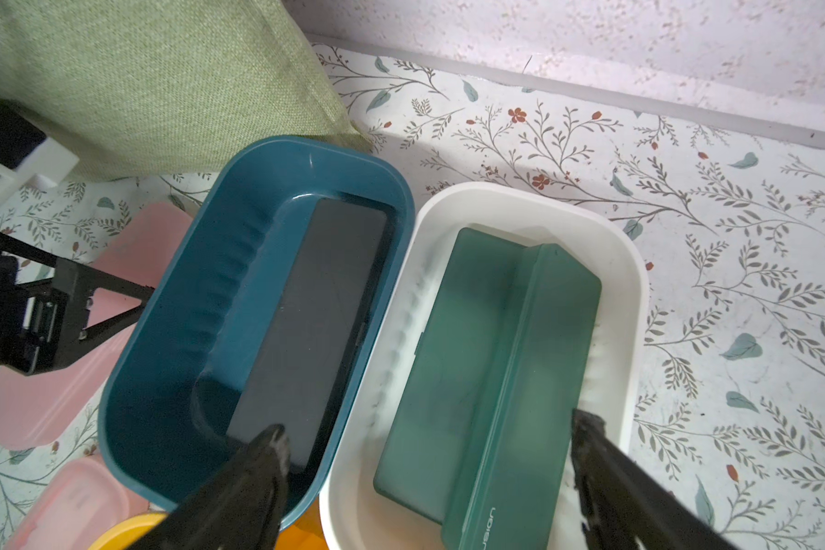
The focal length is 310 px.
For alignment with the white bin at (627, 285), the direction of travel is right.
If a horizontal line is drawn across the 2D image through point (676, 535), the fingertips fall above it.
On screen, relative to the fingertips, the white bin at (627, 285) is higher.
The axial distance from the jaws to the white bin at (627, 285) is 12.6 centimetres.
